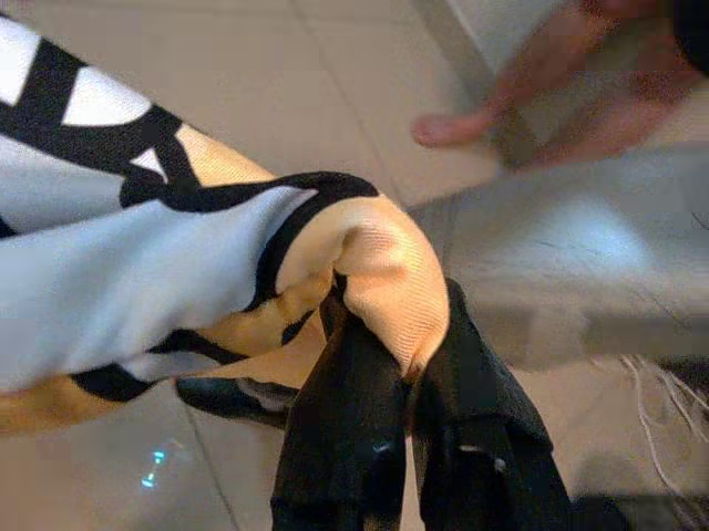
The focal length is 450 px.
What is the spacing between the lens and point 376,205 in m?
0.067

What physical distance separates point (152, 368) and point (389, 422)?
0.037 metres

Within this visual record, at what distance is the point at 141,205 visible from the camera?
0.210ft

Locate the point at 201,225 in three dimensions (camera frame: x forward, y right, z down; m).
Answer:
(0.062, -0.022, -0.006)

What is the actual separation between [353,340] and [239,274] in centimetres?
2.0

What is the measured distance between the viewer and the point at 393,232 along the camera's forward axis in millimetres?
66

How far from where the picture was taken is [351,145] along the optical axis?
0.892 m

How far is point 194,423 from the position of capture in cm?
61.2

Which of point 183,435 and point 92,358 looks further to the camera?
point 183,435

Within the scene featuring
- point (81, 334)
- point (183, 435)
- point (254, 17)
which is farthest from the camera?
point (254, 17)

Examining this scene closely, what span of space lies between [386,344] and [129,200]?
0.144ft

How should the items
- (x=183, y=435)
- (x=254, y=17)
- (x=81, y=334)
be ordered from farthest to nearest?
(x=254, y=17), (x=183, y=435), (x=81, y=334)

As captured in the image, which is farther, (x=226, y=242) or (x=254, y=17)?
(x=254, y=17)

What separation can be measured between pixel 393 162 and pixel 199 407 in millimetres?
589

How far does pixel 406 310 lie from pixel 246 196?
29 millimetres

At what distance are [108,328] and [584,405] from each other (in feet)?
3.390

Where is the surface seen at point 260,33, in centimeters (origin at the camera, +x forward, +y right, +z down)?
(88.2, -19.3, -46.2)

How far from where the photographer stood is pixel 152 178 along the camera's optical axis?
6.8 centimetres

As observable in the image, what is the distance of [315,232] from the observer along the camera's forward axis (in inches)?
2.48

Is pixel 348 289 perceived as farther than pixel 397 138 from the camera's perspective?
No

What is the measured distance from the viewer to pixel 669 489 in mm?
962

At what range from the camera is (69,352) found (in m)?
0.061

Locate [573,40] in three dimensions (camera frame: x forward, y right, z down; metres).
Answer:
(0.884, 0.426, -0.451)
